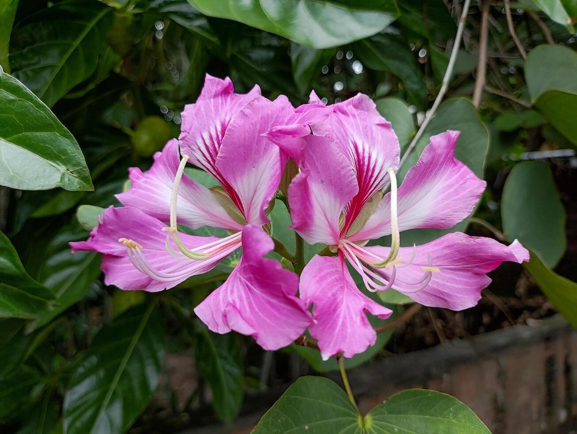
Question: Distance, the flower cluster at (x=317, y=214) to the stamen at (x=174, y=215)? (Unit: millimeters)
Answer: About 54 millimeters

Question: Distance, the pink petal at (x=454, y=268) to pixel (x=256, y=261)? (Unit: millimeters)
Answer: About 84 millimeters

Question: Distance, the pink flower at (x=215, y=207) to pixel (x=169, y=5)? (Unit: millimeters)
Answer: About 152 millimeters

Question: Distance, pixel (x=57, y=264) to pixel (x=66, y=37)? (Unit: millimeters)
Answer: About 139 millimeters

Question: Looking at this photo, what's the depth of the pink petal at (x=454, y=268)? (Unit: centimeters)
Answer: About 20.0 centimeters

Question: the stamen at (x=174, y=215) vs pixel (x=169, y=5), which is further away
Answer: Pixel (x=169, y=5)

